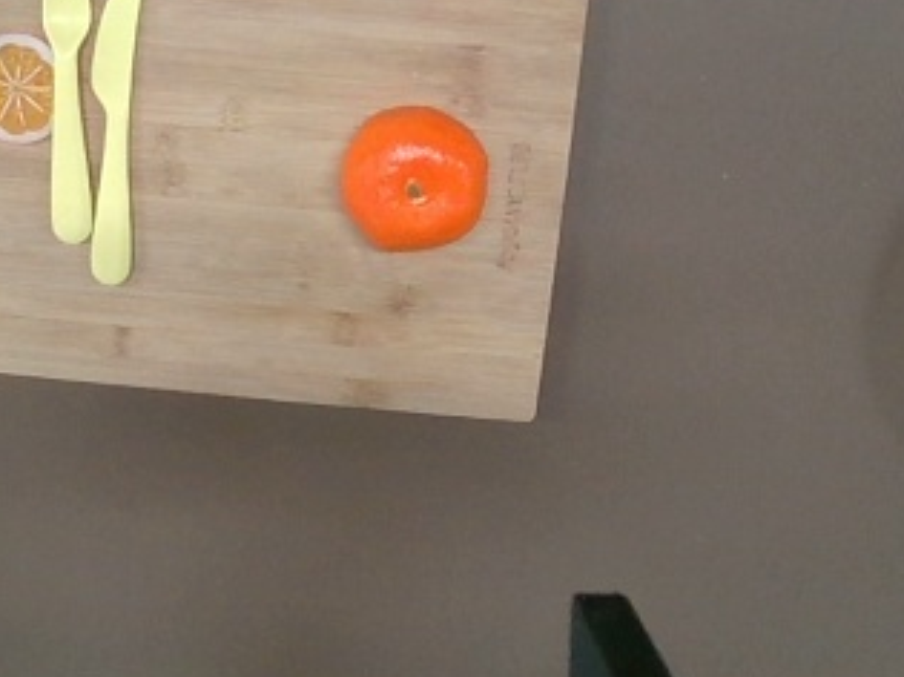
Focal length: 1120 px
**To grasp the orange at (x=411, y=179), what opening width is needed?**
My estimate is 69 millimetres.

